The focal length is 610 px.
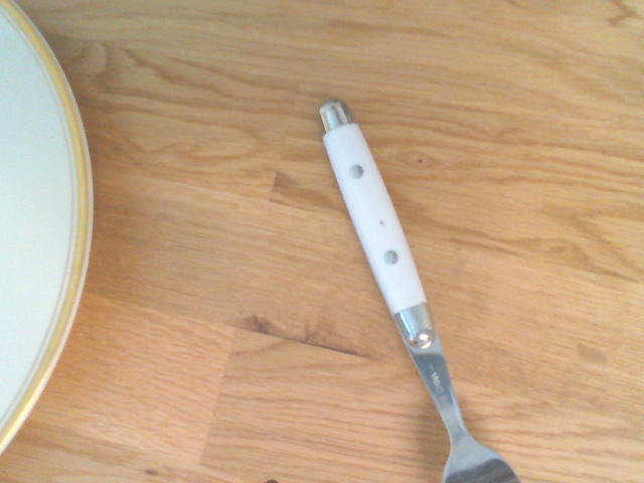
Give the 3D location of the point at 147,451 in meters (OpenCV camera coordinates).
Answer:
(-0.067, 0.082, 0.234)

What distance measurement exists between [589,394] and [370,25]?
172mm

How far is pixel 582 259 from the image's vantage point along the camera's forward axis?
242 mm

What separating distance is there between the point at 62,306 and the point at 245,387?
0.073 metres

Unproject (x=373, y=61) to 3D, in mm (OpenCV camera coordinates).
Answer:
(21, -73, 257)

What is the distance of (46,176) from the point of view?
8.95 inches

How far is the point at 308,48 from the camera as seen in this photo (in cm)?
25.8

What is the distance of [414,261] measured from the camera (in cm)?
24.3

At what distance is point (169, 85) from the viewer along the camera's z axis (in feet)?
0.843

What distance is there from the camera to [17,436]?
0.236 metres

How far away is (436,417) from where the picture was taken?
23.3 cm

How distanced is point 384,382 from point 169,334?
86 millimetres

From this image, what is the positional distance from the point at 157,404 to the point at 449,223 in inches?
5.28

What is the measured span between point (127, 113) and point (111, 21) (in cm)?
4.2

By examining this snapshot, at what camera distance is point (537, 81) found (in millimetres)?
253

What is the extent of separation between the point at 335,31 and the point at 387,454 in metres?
0.172

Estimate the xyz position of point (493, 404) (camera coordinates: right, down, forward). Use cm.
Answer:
(6.5, 6.4, 23.3)

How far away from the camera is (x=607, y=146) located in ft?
0.814
